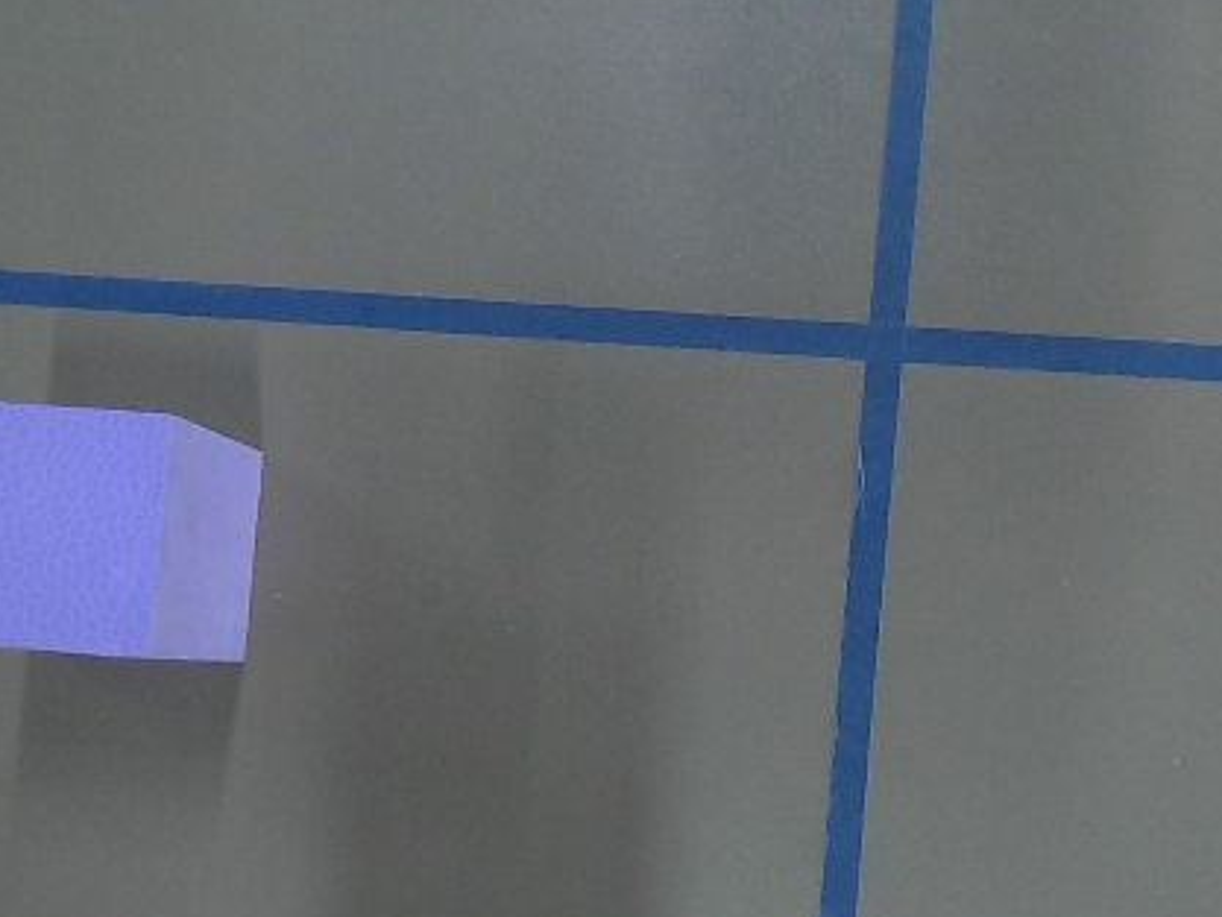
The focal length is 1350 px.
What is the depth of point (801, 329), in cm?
37.8
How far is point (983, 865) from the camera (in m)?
0.368
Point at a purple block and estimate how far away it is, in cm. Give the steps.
Position in the image: (89, 528)
Edges: (82, 651), (101, 411)
Size in pixels = √((101 - 82)² + (651 - 411)²) = 241 px
Real size ≈ 5.9 cm
Distance = focal length · real size / size in pixels = 1350 · 5.9 / 241 = 33.0 cm
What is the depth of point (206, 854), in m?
0.386
